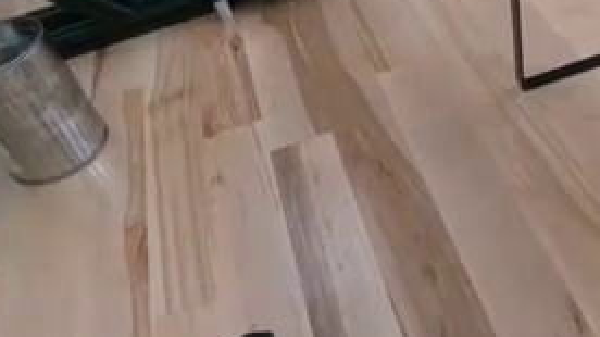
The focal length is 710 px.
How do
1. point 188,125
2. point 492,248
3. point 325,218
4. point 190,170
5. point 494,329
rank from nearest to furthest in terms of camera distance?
point 494,329
point 492,248
point 325,218
point 190,170
point 188,125

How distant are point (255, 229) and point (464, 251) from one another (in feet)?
0.44

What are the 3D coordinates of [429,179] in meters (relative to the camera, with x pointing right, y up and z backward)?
(0.081, -0.007, -0.434)

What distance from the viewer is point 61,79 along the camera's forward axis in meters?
0.54

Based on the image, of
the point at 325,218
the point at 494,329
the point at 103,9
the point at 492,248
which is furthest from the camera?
the point at 103,9

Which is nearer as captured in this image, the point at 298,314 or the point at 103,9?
the point at 298,314

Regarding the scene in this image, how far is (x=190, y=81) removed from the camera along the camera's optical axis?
0.60 meters

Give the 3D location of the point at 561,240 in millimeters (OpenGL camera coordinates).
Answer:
(143, -39, -369)

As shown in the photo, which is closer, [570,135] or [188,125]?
[570,135]

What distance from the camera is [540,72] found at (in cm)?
48.0

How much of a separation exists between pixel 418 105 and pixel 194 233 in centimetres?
17.5

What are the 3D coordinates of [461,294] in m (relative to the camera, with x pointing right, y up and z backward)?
(0.086, -0.067, -0.364)

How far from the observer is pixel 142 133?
22.18 inches

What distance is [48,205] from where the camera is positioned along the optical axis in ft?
1.73

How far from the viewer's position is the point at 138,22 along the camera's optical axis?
67.5 cm

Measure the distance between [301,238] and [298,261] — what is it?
1.9 cm

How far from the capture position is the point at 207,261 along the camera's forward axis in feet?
1.44

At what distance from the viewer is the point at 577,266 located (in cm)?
35.4

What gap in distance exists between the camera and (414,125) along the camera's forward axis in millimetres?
478

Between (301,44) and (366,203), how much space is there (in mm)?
202

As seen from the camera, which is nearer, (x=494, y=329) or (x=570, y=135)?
(x=494, y=329)

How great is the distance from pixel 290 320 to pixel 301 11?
32.8cm
